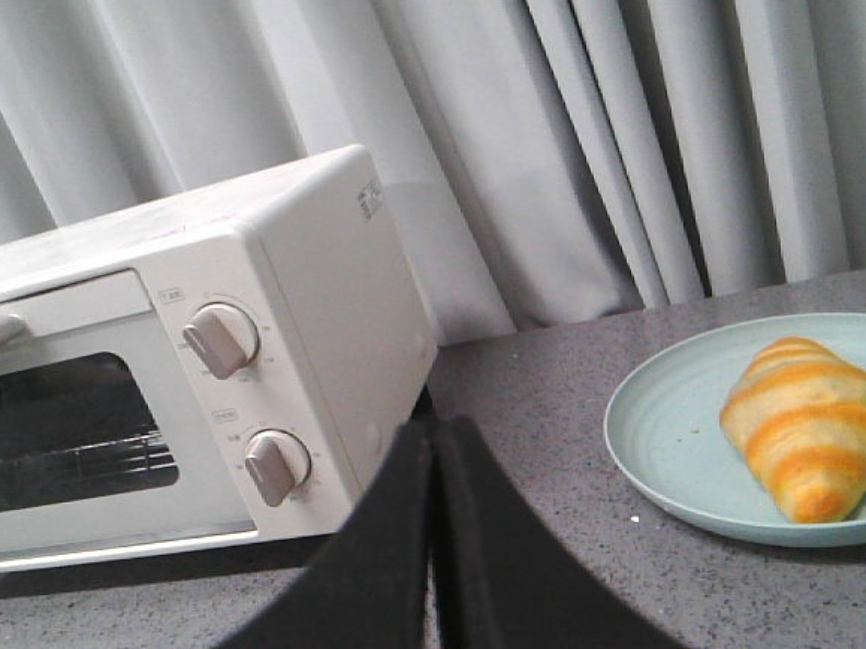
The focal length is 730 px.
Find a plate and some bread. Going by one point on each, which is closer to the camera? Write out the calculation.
Plate: at (667, 443), depth ≈ 42.8 cm
Bread: at (814, 423), depth ≈ 34.4 cm
Compare the depths: 34.4 < 42.8
Closer: bread
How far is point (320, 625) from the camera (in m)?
0.063
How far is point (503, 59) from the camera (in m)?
0.572
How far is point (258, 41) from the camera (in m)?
0.636
